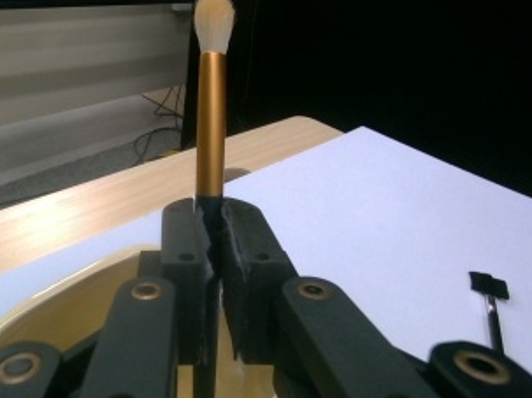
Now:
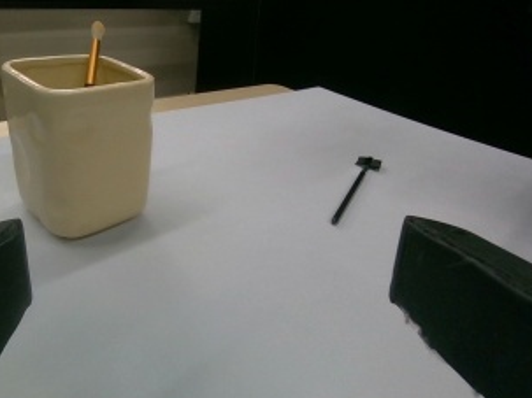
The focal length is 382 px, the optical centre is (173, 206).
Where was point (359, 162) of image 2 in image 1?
[475, 284]
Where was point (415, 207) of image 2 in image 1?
out of view
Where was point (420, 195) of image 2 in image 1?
out of view
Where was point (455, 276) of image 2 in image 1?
on the gripper
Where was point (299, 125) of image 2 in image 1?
[370, 206]
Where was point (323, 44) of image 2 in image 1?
[331, 45]
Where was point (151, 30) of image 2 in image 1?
[132, 20]
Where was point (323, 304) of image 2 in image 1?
out of view
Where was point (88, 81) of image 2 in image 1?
hidden
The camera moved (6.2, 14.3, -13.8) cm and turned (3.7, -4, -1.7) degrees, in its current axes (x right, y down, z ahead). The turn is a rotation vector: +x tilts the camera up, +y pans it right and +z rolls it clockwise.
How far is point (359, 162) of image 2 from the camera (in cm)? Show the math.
Same point in image 1: (475, 284)
Lens distortion: small
With the camera's turn undone = (475, 284) rotated by (-3.7, 4, 1.7) degrees = (524, 326)
Disparity in x = 524 − 359 = 165 px
Pixels from centre = 524 − 173 = 351 px
Depth = (focal length × move right − pixels from centre × move ahead) / disparity = (382 × 6.2 − 351 × (-13.8)) / 165 = (2368.4 − (-4843.8)) / 165 = 7212.2 / 165 = 43.7 cm
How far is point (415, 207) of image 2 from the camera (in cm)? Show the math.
Same point in image 1: out of view, so can't triangulate
Depth ≈ 36.1 cm
